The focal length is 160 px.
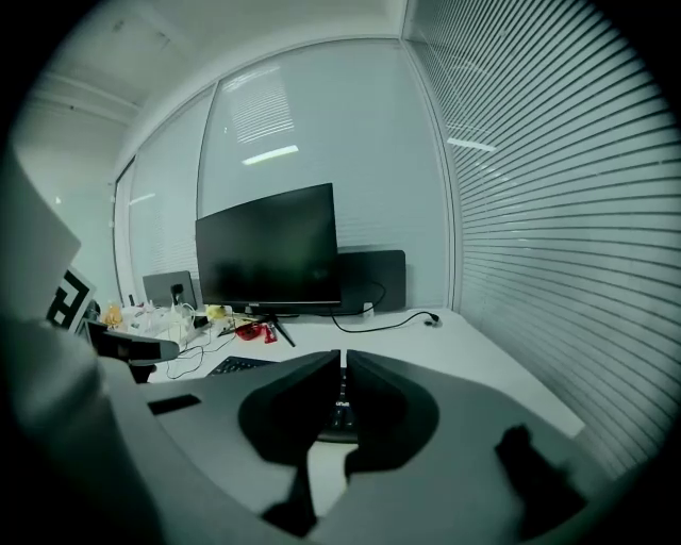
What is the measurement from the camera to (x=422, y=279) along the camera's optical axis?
0.631 meters

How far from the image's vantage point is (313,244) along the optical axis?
0.456 metres

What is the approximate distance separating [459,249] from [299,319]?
0.715 meters

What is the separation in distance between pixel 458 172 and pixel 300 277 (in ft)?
2.391

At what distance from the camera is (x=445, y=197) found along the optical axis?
0.560 meters

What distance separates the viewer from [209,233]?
528mm

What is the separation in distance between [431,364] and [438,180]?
0.672 meters

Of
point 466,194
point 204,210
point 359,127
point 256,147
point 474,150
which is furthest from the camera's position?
point 204,210

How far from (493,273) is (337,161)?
0.713 metres

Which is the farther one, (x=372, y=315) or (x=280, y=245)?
(x=372, y=315)

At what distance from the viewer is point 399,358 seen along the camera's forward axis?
369mm

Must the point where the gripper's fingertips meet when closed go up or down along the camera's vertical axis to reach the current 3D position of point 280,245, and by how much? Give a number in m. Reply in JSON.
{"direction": "up", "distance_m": 0.141}

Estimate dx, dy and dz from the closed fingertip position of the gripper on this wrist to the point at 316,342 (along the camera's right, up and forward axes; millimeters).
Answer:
(-75, -158, 366)

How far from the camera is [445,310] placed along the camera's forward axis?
0.591 metres

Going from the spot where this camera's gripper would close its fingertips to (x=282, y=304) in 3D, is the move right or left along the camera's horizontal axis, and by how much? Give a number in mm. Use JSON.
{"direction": "left", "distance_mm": 190}

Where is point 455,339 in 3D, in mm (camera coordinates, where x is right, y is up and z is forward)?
(331, -192, 400)

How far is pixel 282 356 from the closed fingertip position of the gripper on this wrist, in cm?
38.7

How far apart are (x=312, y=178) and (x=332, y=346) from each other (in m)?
0.646

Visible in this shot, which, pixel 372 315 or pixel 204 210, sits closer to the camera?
pixel 372 315

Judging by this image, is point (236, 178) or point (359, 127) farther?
point (236, 178)

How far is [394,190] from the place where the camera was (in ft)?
1.932

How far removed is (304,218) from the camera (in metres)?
0.451

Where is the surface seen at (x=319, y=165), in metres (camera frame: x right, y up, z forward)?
(-0.099, 0.458, 0.604)

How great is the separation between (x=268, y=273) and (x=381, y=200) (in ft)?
1.641

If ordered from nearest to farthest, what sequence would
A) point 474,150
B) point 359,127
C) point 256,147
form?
point 474,150 < point 359,127 < point 256,147

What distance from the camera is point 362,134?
563mm

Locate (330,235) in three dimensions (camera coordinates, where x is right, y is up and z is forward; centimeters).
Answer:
(-3.6, 10.7, 44.4)
